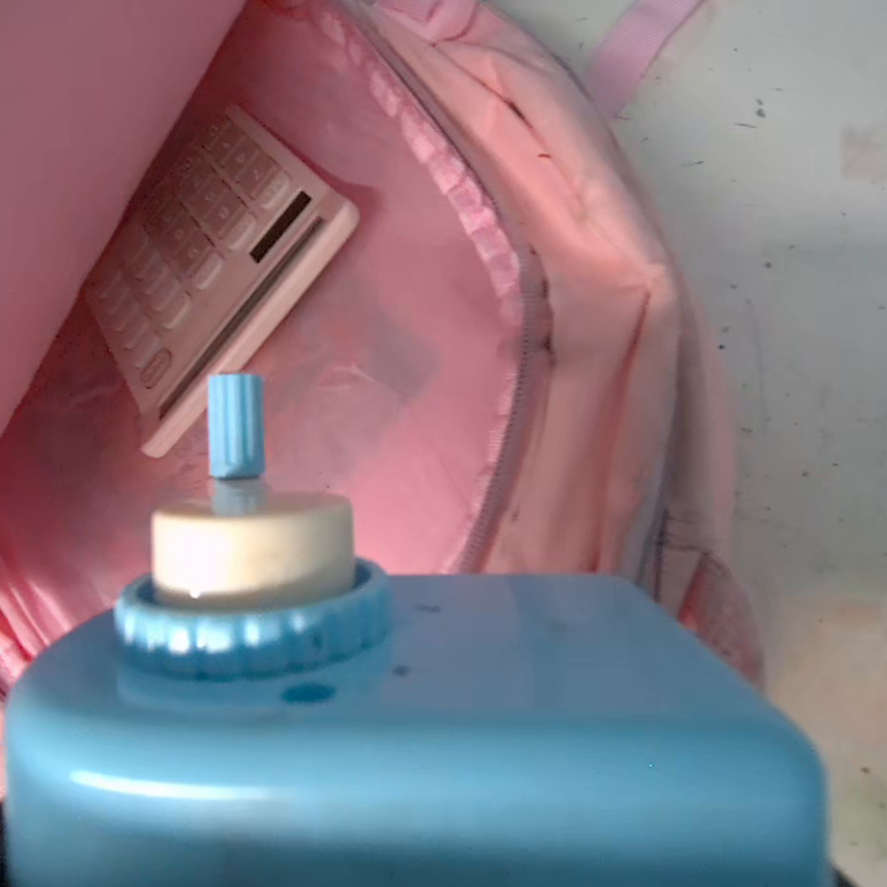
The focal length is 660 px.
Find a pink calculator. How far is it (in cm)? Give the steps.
Location: (224, 261)
Endpoints: (117, 362), (290, 152)
Size in the image = sqrt((290 - 117)**2 + (362 - 152)**2) = 272 px
Physical size ~ 11.3 cm
Distance from the camera = focal length * physical size / size in the image = 660 * 11.3 / 272 = 27.4 cm
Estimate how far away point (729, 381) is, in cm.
24.9
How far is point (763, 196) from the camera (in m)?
0.264
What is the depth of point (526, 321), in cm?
19.0
